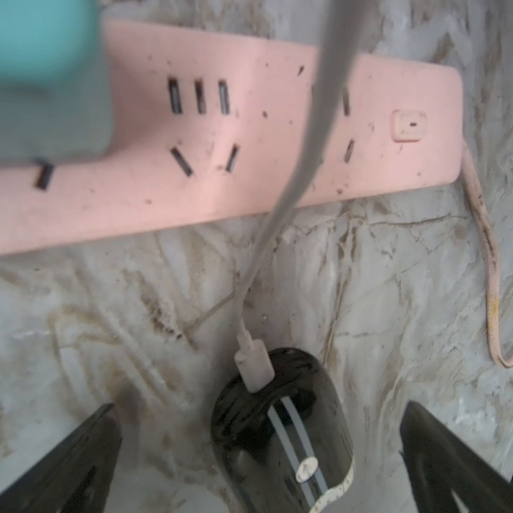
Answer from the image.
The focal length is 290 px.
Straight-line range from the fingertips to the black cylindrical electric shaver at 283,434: 0.016 m.
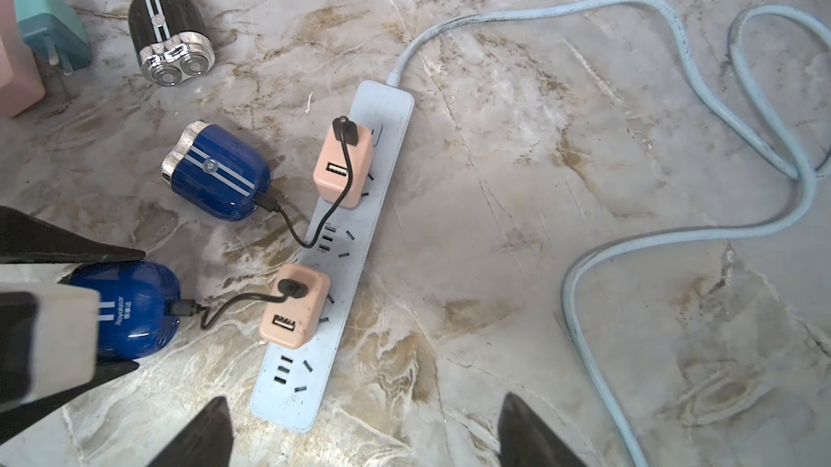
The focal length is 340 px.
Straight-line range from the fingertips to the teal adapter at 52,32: 0.343 m.
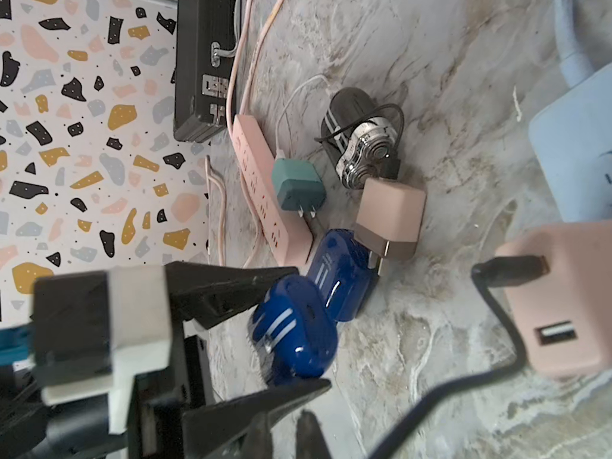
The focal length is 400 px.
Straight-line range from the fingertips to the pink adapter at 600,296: 0.095 m.
